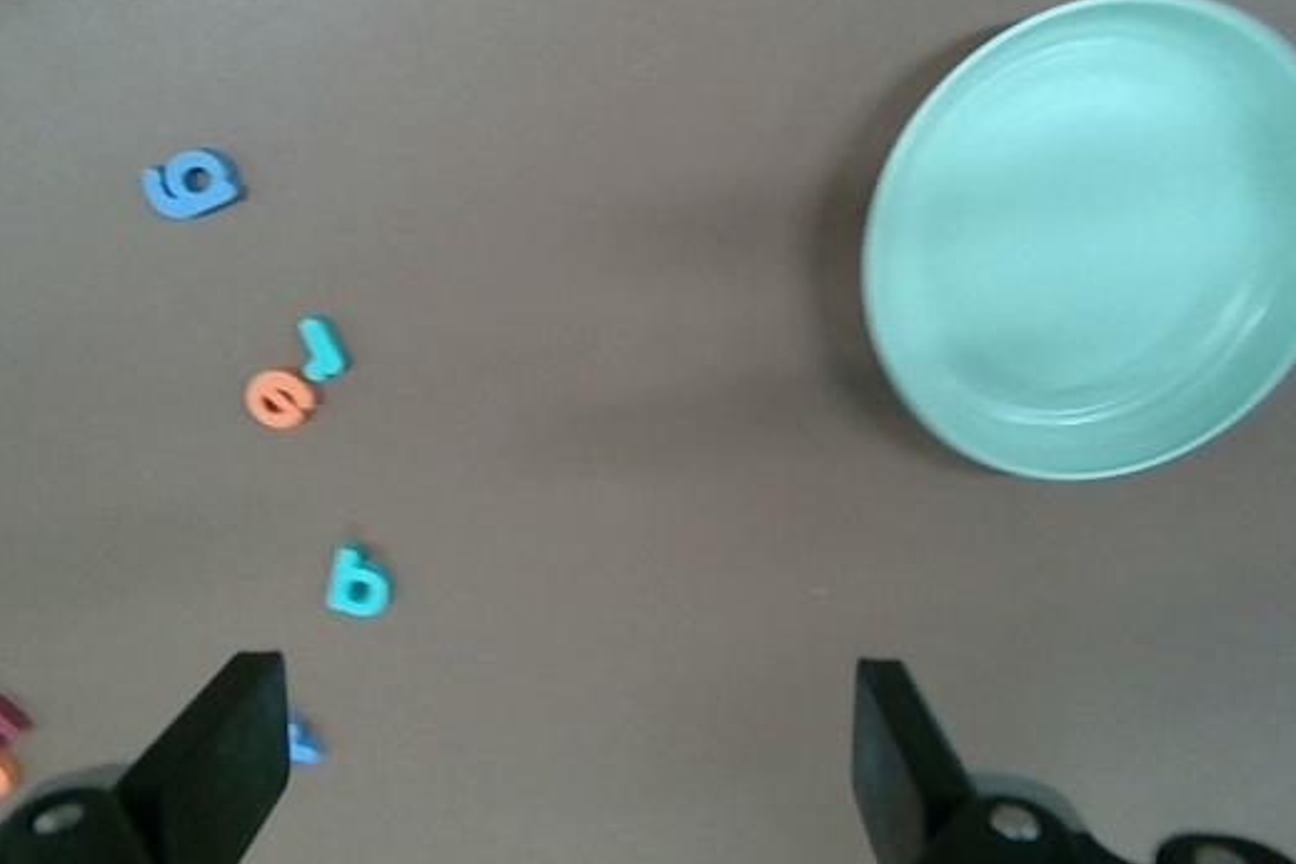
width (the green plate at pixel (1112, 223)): 7.9 inches.
